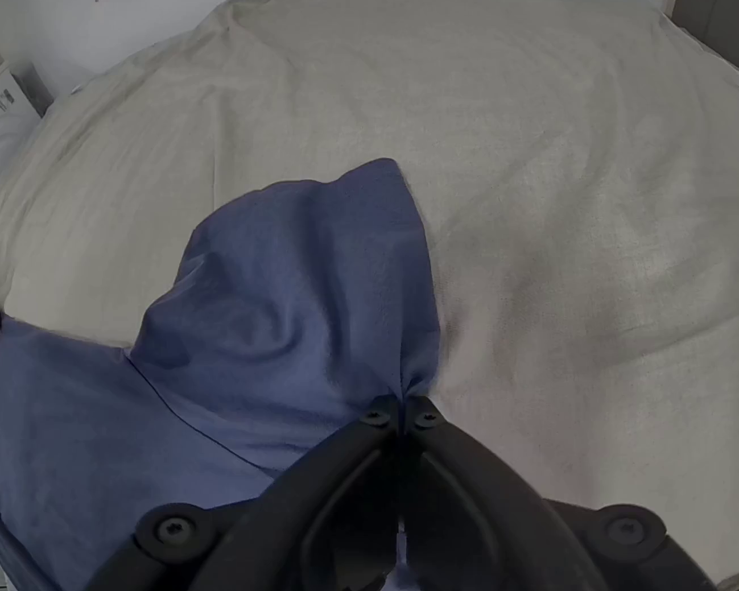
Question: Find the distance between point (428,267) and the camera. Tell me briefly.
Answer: Around 15.9 centimetres.

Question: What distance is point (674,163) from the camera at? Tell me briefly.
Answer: I'd say 15.4 centimetres.

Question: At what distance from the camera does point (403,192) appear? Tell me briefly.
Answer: I'd say 18.6 centimetres.

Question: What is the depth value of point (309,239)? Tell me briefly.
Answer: The depth is 16.3 centimetres.

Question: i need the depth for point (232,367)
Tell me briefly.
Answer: Close to 15.1 centimetres.

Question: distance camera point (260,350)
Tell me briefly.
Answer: 14.9 centimetres from the camera.

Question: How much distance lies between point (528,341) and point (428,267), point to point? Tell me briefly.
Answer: It comes to 6.2 centimetres.

